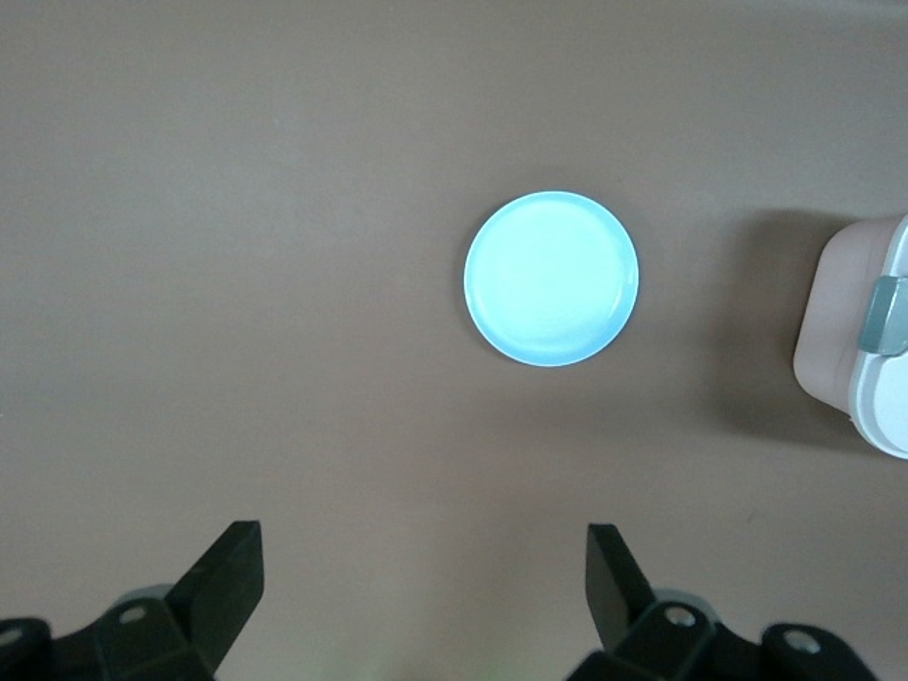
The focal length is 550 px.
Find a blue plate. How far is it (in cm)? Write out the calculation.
Position in the image: (549, 273)
Opposite edges: (464, 278), (637, 278)
Span in pixels = 637 - 464 = 173 px
Real span: about 18.5 cm
Distance from the camera = focal length * real span / span in pixels = 550 * 18.5 / 173 = 58.8 cm
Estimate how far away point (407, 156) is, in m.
0.582
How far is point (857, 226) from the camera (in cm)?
54.6
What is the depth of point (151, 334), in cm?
61.3
